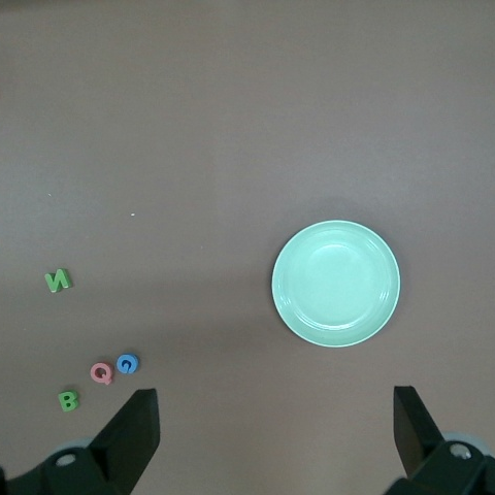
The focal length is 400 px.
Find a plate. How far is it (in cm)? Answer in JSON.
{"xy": [335, 272], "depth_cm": 63.4}
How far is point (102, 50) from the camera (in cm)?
60.5
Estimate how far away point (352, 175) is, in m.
0.625
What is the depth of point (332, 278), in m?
0.635
